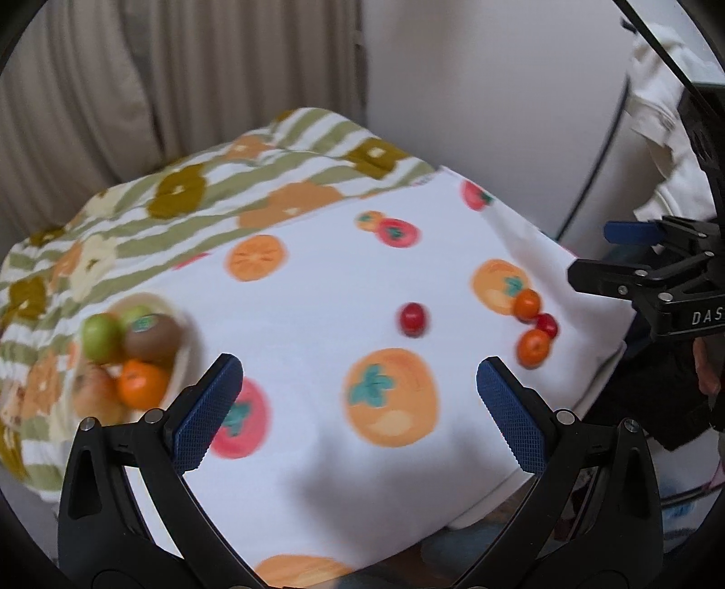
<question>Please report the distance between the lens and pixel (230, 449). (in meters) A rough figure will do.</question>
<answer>0.20m</answer>
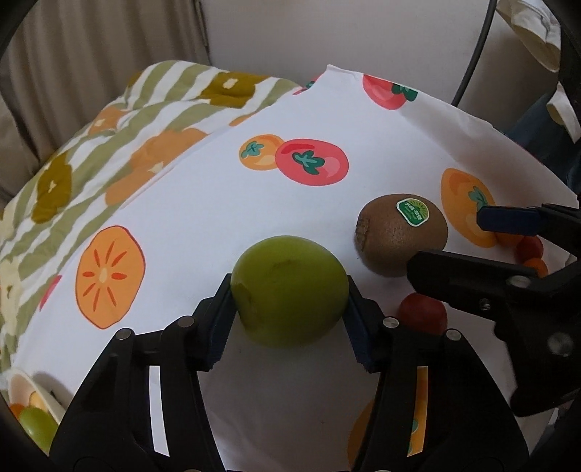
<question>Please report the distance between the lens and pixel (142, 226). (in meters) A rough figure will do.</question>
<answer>0.15m</answer>
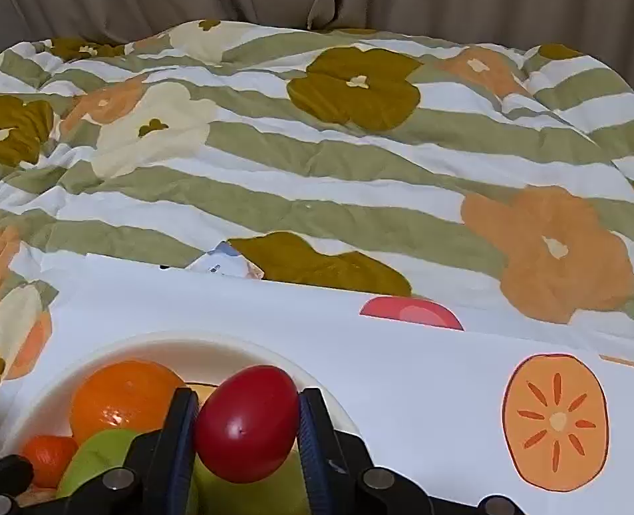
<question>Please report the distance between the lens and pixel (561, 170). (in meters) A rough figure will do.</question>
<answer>0.57m</answer>
